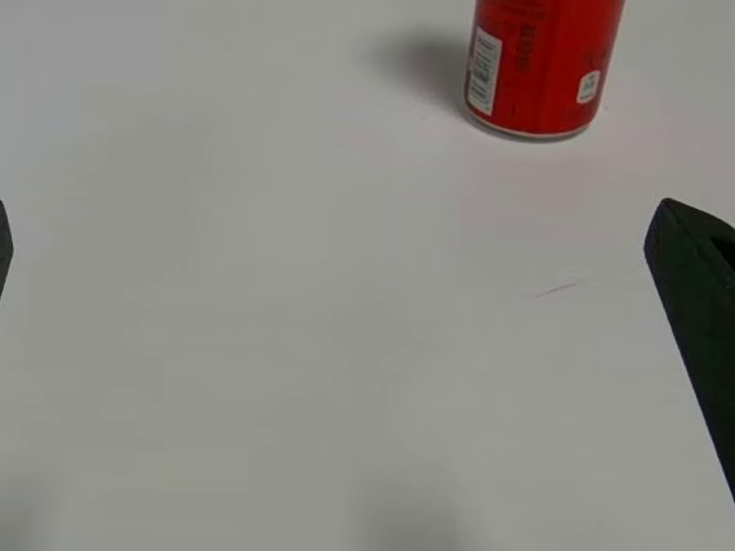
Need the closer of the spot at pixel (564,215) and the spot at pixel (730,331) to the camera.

the spot at pixel (730,331)

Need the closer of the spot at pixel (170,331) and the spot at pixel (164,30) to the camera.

the spot at pixel (170,331)

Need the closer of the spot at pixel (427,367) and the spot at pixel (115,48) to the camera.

the spot at pixel (427,367)

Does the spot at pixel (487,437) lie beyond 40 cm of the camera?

no

